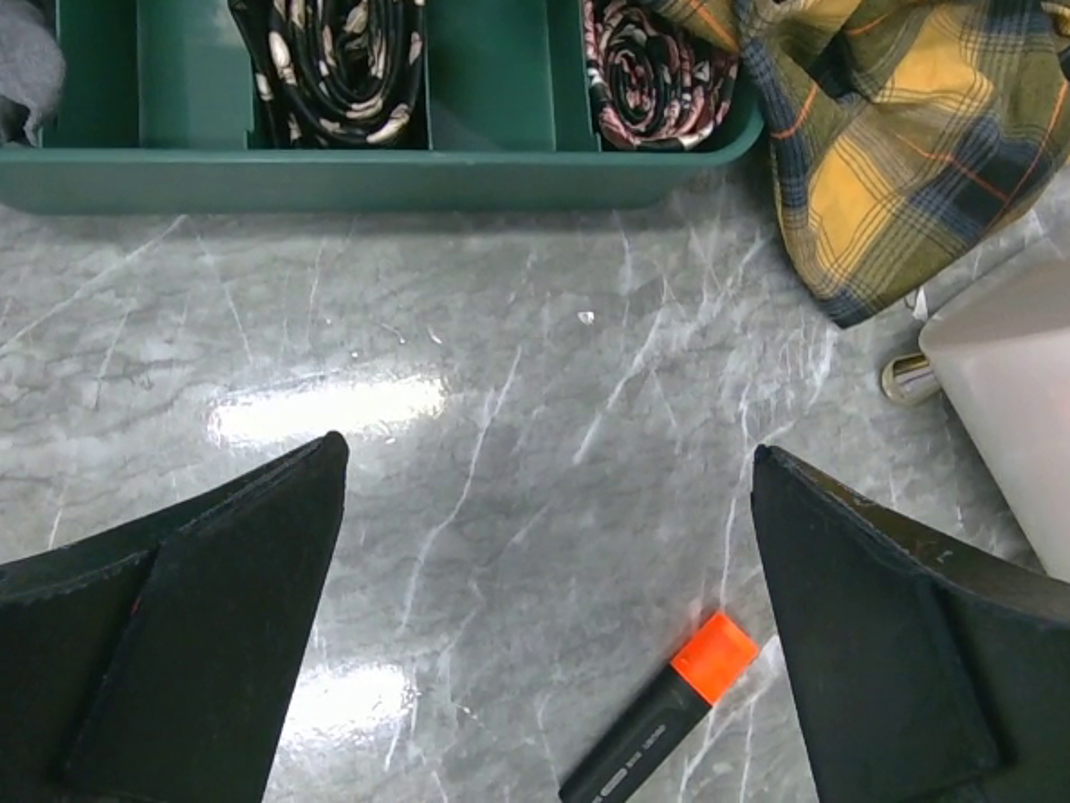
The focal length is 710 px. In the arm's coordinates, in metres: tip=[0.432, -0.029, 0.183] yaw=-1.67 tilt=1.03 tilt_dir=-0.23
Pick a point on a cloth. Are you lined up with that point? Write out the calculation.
Cloth: pixel (327, 8)
Where the gripper would land if lowered straight down: (485, 466)
Gap right in the image ≈ -0.070 m
Gap up in the image ≈ 0.177 m
Image right, in the arm's axes = (cos(yaw), sin(yaw)) = (cos(-1.67), sin(-1.67)) = (-0.099, -0.995)
Image up, in the arm's axes = (-sin(yaw), cos(yaw)) = (0.995, -0.099)
Move = gap right * image right + gap up * image up = -0.070 * (-0.099, -0.995) + 0.177 * (0.995, -0.099) = (0.183, 0.052) m
Goal = tip + move = (0.432, -0.029) + (0.183, 0.052) = (0.615, 0.023) m
Length of the move = sqrt(0.183^2 + 0.052^2) = 0.190 m
Lined up (within 0.02 m)? 0.190 >= 0.02, so no
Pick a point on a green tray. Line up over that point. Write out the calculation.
Green tray: pixel (154, 134)
Where the gripper would land if lowered straight down: (485, 466)
Gap right in the image ≈ -0.142 m
Gap up in the image ≈ 0.136 m
Image right, in the arm's axes = (cos(yaw), sin(yaw)) = (cos(-1.67), sin(-1.67)) = (-0.099, -0.995)
Image up, in the arm's axes = (-sin(yaw), cos(yaw)) = (0.995, -0.099)
Move = gap right * image right + gap up * image up = -0.142 * (-0.099, -0.995) + 0.136 * (0.995, -0.099) = (0.149, 0.128) m
Goal = tip + move = (0.432, -0.029) + (0.149, 0.128) = (0.581, 0.099) m
Length of the move = sqrt(0.149^2 + 0.128^2) = 0.196 m
Lined up already (within 0.02 m)? 0.196 >= 0.02, so no
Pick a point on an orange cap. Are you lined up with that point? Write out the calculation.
Orange cap: pixel (715, 657)
Where the gripper would land if lowered straight down: (485, 466)
Gap right in the image ≈ 0.102 m
Gap up in the image ≈ -0.083 m
Image right, in the arm's axes = (cos(yaw), sin(yaw)) = (cos(-1.67), sin(-1.67)) = (-0.099, -0.995)
Image up, in the arm's axes = (-sin(yaw), cos(yaw)) = (0.995, -0.099)
Move = gap right * image right + gap up * image up = 0.102 * (-0.099, -0.995) + (-0.083) * (0.995, -0.099) = (-0.093, -0.093) m
Goal = tip + move = (0.432, -0.029) + (-0.093, -0.093) = (0.339, -0.122) m
Length of the move = sqrt((-0.093)^2 + (-0.093)^2) = 0.132 m
Lined up (within 0.02 m)? 0.132 >= 0.02, so no
